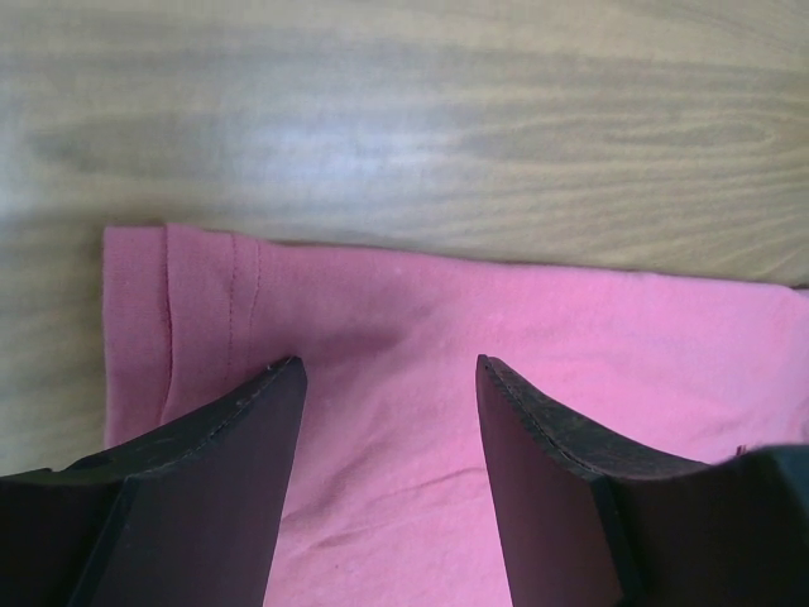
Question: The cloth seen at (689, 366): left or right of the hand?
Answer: right

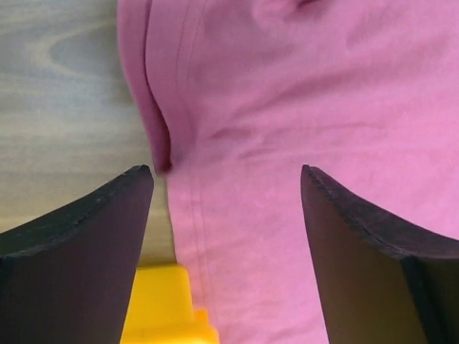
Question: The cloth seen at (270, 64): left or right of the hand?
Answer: right

